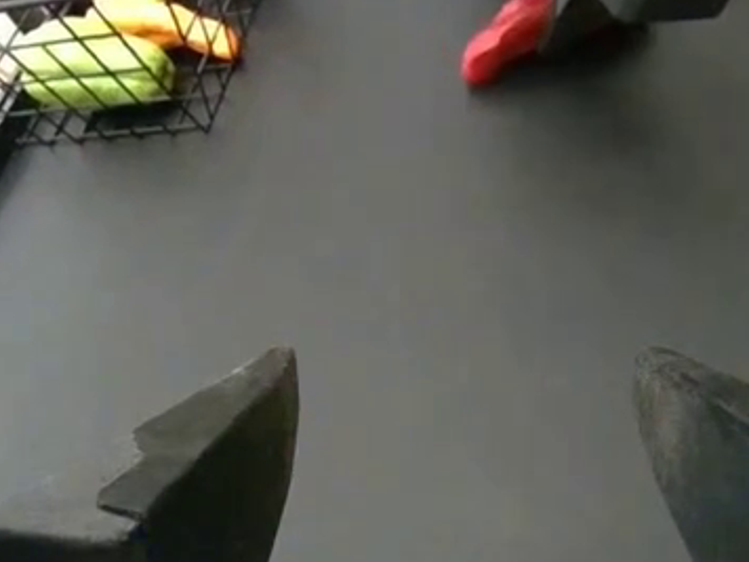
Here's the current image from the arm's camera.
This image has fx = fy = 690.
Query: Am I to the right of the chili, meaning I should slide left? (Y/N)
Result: N
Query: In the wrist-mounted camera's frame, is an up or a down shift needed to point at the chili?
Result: up
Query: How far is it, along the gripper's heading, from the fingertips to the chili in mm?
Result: 316
